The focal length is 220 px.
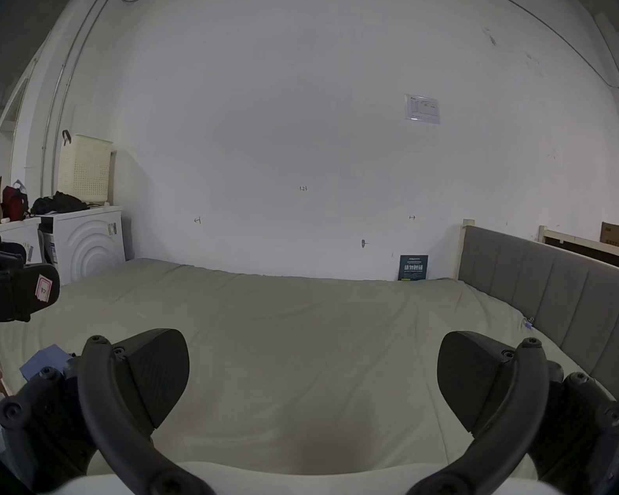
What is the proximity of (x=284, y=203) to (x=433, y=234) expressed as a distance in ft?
2.895

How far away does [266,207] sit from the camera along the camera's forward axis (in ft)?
3.964

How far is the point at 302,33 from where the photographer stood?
954mm

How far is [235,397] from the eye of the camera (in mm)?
406

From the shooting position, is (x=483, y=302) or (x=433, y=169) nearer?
(x=483, y=302)

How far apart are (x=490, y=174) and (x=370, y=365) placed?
1355 mm

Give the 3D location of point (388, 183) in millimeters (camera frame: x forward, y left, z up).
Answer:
(1134, -433, 347)

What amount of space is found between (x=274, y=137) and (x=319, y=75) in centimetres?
46.5

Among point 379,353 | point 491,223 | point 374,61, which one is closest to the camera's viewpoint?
point 379,353

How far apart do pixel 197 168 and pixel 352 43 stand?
1.237 meters

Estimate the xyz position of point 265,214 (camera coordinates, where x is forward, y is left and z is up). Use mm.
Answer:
(1217, 248, 182)

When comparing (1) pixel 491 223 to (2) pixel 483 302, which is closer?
(2) pixel 483 302

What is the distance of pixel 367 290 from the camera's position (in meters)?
1.024

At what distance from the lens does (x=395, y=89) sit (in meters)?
1.009

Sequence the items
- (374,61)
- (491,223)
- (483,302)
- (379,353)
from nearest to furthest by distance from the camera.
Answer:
(379,353)
(483,302)
(374,61)
(491,223)

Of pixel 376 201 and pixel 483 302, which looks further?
pixel 376 201

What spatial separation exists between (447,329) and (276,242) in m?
0.946

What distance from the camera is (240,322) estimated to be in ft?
2.319

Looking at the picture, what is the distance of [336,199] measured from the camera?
117.4 centimetres

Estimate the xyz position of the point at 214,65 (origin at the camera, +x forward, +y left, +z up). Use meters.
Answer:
(1.034, 0.632, 1.164)

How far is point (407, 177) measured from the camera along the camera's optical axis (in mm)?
1118

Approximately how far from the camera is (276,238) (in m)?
1.241

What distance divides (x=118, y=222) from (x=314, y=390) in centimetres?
154.1
